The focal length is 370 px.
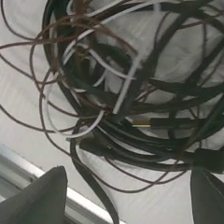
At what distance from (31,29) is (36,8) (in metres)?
0.02

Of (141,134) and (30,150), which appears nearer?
(141,134)

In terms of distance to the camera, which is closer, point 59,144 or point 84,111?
point 84,111

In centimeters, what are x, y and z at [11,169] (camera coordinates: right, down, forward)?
(-8.4, 4.8, 31.3)

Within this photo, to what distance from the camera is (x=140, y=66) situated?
247 mm

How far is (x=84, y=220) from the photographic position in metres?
0.32

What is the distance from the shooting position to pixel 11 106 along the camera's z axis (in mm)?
298

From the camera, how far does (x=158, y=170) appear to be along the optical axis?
10.89 inches

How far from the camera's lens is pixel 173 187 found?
296mm

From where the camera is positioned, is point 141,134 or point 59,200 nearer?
point 59,200

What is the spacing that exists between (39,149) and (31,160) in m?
0.01

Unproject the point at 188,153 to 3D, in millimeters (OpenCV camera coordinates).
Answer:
(56, 30, 264)

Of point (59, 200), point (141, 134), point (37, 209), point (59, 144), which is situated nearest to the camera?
point (37, 209)

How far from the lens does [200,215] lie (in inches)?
5.05

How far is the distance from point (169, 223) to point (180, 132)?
0.09m

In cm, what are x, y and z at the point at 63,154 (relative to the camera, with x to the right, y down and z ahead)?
(-3.8, 3.4, 30.2)

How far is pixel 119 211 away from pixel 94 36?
146 mm

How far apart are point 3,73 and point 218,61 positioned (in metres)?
0.16

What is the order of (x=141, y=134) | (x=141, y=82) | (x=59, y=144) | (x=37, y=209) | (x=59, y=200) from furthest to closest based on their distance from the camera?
(x=59, y=144) > (x=141, y=134) > (x=141, y=82) > (x=59, y=200) > (x=37, y=209)

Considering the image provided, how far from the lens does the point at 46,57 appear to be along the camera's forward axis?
0.28 m

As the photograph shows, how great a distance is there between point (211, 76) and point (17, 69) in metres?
0.15

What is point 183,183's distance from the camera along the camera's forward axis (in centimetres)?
29.4

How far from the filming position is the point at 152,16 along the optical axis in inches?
10.58
